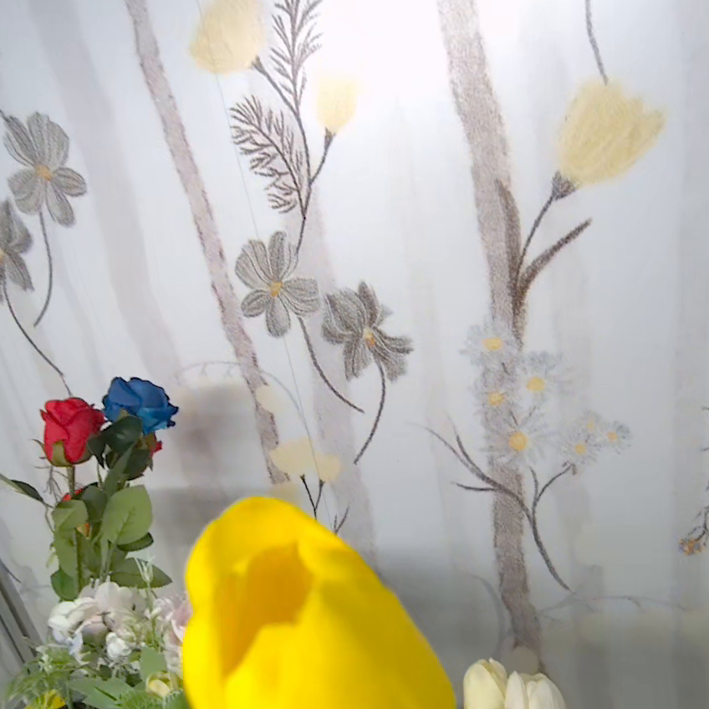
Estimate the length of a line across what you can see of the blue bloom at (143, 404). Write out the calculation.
True size ~ 6.6 cm
Endpoints: (106, 394), (175, 414)
Size in the image = sqrt((175 - 106)**2 + (414 - 394)**2) = 72 px
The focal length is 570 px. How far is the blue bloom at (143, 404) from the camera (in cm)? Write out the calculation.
Distance from the camera = focal length * true size / size in the image = 570 * 6.6 / 72 = 52.2 cm
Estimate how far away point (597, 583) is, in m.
0.606
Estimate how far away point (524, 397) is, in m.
0.558
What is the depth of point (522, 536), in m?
0.614
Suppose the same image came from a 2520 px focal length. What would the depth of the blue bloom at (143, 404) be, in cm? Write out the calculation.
Distance from the camera = focal length * true size / size in the image = 2520 * 6.6 / 72 = 231.0 cm
